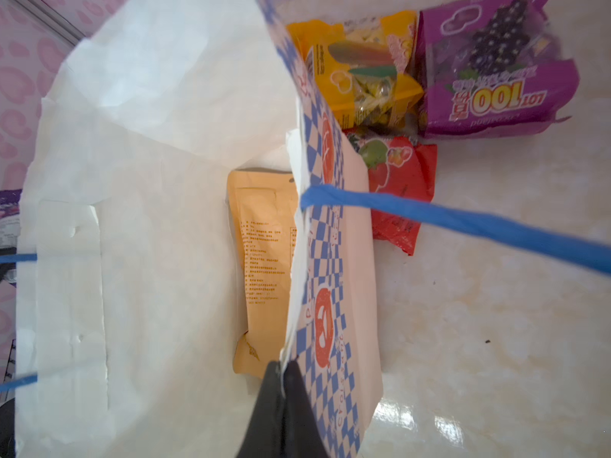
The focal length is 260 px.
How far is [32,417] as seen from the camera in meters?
0.160

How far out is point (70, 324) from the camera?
0.180 meters

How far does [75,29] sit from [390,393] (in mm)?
1005

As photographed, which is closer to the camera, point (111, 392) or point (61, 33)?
point (111, 392)

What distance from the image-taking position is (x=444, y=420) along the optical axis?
0.320 metres

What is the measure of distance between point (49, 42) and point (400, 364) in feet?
3.262

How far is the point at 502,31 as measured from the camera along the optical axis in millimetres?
295

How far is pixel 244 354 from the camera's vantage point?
0.942 feet

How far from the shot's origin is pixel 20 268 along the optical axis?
156 mm

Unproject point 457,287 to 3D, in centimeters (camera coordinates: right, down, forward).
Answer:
(18.5, 6.8, 33.7)

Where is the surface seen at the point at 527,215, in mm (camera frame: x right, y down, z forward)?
(259, -16, 330)

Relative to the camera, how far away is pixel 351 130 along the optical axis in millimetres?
353

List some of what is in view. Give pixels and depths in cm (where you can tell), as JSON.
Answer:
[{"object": "red packet", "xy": [400, 189]}, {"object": "tan snack", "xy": [264, 254], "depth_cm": 30.8}, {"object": "purple grape packet", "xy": [491, 75], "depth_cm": 29.6}, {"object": "blue cord handle", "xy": [472, 226]}]

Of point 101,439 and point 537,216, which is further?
point 537,216

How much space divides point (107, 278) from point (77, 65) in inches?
6.30

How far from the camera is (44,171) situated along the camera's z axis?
0.148 meters

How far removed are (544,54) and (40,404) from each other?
0.530 m

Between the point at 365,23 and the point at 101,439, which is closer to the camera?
the point at 101,439
